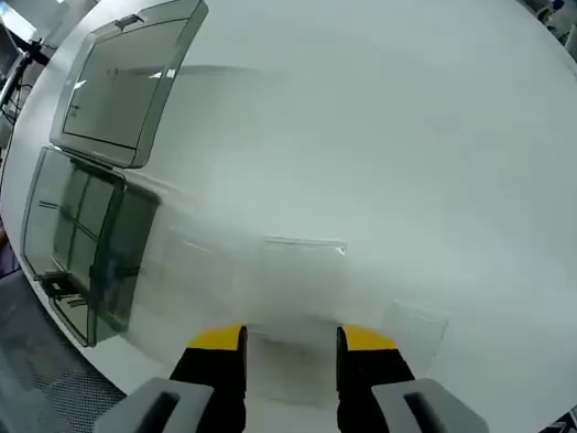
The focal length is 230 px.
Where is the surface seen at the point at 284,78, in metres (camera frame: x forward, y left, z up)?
(0.151, 0.002, 0.102)

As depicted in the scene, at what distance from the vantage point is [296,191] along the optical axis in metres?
0.138

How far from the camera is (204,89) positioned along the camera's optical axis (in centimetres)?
15.7

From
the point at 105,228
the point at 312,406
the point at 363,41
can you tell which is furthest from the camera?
the point at 363,41

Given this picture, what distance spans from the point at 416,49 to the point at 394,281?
20.2 centimetres

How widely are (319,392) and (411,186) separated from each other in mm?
146

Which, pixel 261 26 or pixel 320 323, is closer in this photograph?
pixel 320 323

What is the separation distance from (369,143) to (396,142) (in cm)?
2.0

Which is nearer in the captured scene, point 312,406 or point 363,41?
point 312,406

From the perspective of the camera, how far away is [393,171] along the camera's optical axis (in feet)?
0.439

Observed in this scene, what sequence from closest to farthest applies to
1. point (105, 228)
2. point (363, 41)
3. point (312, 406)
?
point (105, 228), point (312, 406), point (363, 41)

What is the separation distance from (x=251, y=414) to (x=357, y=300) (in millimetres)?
114

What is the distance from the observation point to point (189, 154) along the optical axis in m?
0.149

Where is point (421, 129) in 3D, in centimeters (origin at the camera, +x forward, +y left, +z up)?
(13.6, -9.3, 6.2)

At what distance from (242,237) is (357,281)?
0.073 meters

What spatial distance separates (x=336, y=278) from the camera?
0.128m

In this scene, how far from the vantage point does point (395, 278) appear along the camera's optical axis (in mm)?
125

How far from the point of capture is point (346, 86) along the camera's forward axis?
146 mm

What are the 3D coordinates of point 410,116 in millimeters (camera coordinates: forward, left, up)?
(138, -87, 72)

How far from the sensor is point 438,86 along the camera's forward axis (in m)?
0.140

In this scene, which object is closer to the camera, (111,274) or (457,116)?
(111,274)

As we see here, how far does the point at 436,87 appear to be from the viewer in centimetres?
14.0

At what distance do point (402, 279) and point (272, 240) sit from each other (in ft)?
0.270
